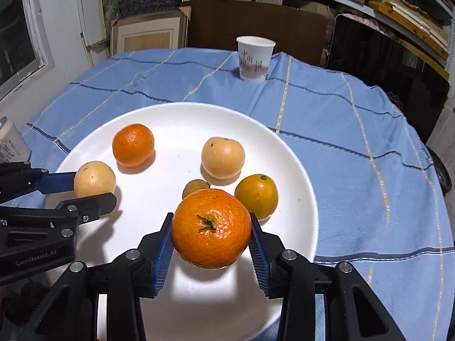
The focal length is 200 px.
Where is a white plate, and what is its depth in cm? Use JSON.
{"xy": [204, 312], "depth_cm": 11.5}
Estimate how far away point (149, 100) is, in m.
0.309
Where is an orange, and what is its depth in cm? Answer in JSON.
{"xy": [211, 224], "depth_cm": 9.4}
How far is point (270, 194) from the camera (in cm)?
14.5
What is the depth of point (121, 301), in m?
0.048
